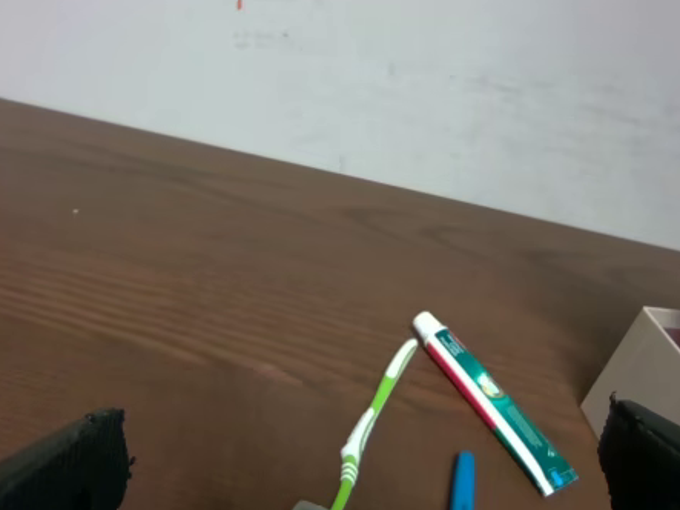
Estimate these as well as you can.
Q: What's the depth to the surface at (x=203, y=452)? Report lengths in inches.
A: 11 in
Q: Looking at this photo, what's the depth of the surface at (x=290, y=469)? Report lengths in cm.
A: 27 cm
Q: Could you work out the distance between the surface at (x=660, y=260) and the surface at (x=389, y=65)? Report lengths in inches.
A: 15 in
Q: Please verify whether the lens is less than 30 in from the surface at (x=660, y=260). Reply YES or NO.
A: YES
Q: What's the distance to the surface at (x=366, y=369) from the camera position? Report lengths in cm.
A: 34 cm
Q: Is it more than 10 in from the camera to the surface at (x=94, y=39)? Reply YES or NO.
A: YES
